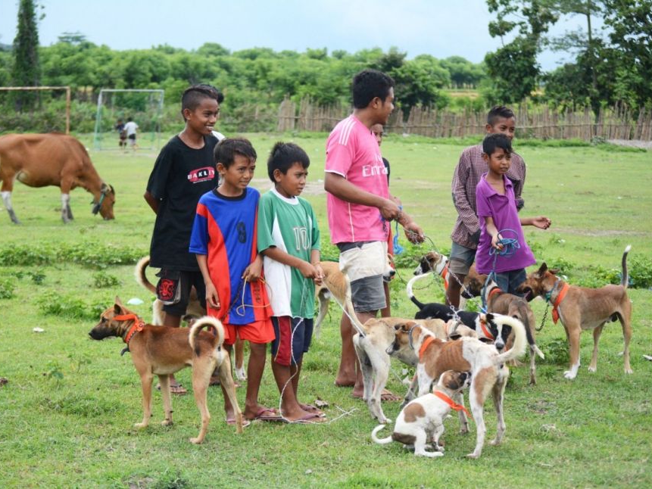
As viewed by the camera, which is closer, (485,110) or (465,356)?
(465,356)

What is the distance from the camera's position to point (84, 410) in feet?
20.7

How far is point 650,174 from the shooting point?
79.1 ft

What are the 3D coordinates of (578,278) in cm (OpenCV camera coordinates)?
(329, 45, 1105)

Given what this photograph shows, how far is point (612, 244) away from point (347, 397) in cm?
852

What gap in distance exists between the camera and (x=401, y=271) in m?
12.1

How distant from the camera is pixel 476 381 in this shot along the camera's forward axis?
564 cm

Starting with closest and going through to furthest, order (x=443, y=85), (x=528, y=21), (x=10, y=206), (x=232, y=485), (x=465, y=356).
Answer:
1. (x=232, y=485)
2. (x=465, y=356)
3. (x=10, y=206)
4. (x=528, y=21)
5. (x=443, y=85)

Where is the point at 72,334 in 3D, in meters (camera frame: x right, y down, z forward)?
(-2.63, 0.94, 8.75)

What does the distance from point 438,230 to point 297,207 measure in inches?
368

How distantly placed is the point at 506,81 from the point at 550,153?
1259 cm

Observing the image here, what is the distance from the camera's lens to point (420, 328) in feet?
20.8

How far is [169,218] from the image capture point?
21.9ft

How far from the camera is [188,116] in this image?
667cm

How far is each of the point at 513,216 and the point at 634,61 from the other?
118 feet

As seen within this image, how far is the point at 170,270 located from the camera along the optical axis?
664 cm

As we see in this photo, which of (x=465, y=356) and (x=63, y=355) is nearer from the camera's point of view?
(x=465, y=356)

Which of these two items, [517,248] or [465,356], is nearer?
[465,356]

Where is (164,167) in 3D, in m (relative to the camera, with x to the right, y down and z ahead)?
(-1.26, -0.60, 6.59)

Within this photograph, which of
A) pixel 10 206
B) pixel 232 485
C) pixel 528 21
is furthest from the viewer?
pixel 528 21

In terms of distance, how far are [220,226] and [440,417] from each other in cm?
201

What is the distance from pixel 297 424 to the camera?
20.0ft

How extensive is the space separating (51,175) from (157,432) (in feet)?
46.0
